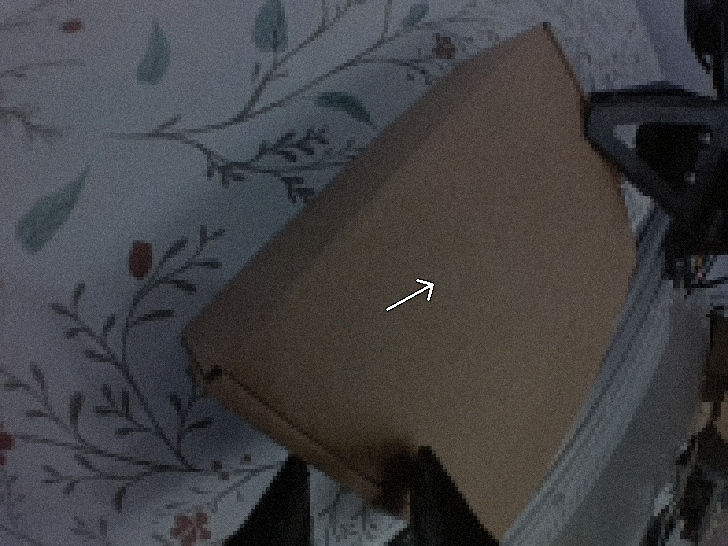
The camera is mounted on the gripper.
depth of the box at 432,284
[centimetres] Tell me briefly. The camera is 9.8 cm from the box at 432,284.
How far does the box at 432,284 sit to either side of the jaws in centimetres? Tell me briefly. Maybe 1.8 cm to the right.
